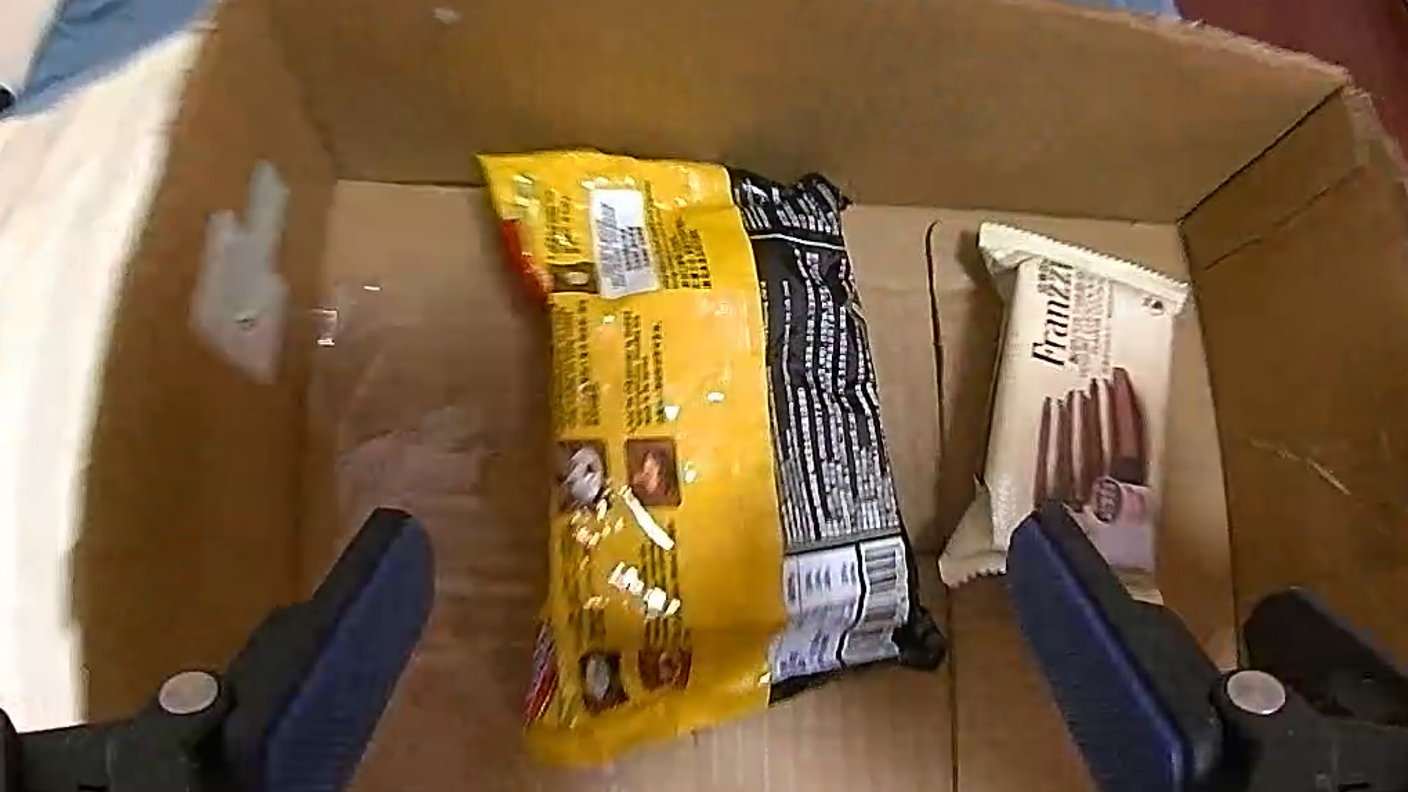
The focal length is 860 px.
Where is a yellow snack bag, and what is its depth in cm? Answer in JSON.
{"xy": [728, 552], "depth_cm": 20.8}
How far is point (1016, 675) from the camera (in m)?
0.237
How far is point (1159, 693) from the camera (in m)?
0.069
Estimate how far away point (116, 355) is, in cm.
13.8
